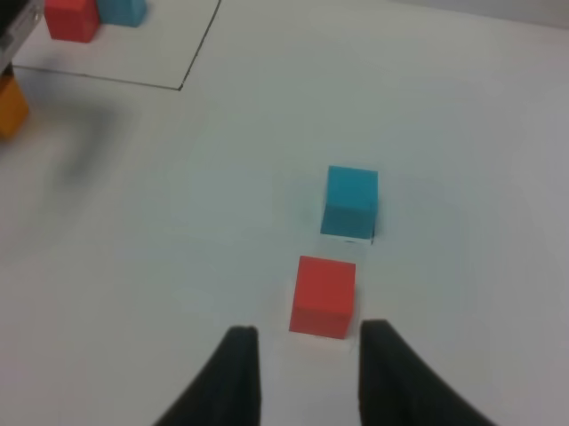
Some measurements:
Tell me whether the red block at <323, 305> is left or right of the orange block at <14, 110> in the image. right
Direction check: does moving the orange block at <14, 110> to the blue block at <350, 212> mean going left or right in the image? right
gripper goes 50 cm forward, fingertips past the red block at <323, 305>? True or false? true
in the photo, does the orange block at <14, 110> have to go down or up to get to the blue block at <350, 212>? down
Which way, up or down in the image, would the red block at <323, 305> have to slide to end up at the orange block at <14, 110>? up
